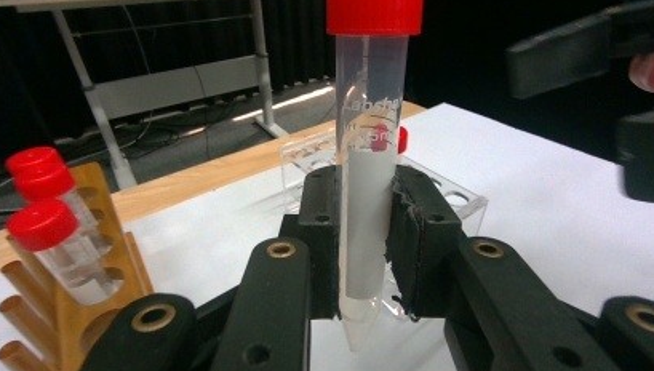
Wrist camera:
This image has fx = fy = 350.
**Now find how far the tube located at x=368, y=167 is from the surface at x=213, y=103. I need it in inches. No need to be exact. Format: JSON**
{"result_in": 90}

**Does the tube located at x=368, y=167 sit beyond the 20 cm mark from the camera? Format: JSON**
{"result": false}

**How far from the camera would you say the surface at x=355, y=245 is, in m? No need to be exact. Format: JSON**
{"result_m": 0.09}

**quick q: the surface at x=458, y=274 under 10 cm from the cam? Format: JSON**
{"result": true}

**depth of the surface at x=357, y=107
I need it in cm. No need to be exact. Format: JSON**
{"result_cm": 7}

